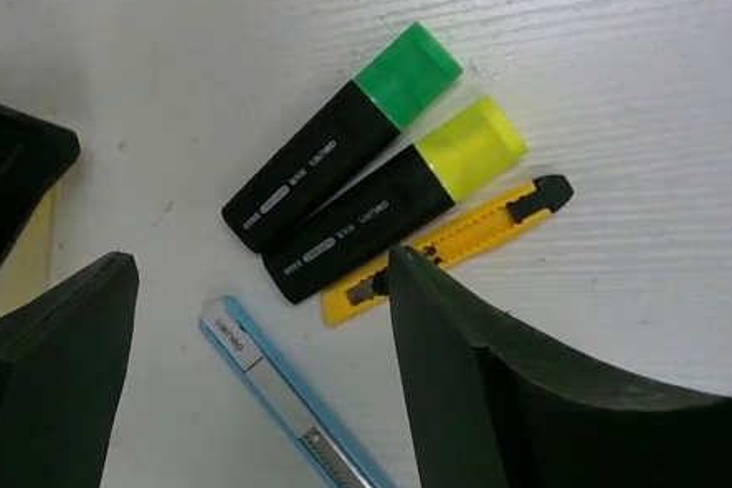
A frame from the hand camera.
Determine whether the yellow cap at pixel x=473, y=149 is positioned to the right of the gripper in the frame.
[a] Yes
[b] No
a
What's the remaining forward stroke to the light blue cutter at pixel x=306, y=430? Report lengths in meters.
0.006 meters.
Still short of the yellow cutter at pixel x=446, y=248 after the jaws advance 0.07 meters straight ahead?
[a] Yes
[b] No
b
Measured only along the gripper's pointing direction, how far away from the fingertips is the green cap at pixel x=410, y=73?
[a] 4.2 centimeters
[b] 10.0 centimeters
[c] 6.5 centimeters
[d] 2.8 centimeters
b
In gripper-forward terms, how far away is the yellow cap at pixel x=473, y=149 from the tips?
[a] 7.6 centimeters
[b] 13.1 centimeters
a
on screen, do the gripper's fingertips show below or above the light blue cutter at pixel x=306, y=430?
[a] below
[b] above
b
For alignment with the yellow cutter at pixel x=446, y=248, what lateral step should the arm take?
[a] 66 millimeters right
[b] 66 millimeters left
a
